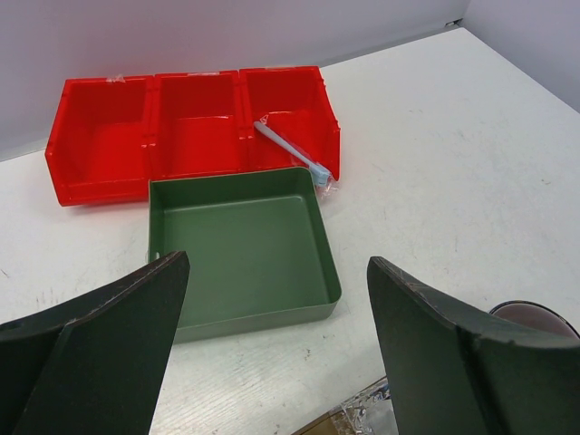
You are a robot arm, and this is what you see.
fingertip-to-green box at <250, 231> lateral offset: 47 mm to the left
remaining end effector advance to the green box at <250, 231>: 202 mm
